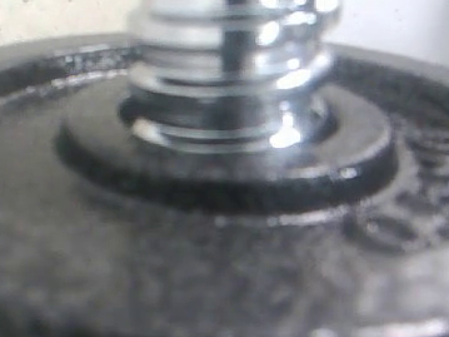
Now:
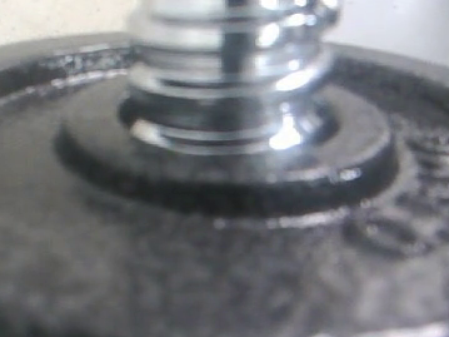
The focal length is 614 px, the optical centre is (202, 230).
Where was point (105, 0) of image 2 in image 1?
[112, 9]
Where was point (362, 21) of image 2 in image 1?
[366, 33]
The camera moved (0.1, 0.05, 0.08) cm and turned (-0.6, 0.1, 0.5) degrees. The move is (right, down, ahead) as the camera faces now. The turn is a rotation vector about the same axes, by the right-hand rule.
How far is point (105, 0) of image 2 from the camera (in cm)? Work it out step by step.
Match in image 1: (112, 9)
Lens distortion: small
With the camera's turn undone = (112, 9) rotated by (0.6, -0.1, -0.5) degrees = (109, 2)
Shift in x = 109 - 105 = 4 px, too small to triangulate
Depth ≈ 21.6 cm
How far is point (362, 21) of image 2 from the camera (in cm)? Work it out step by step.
Match in image 1: (366, 33)
Lens distortion: small
With the camera's turn undone = (366, 33) rotated by (0.6, -0.1, -0.5) degrees = (364, 25)
Shift in y = 25 - 21 = 4 px, too small to triangulate
Depth ≈ 21.6 cm
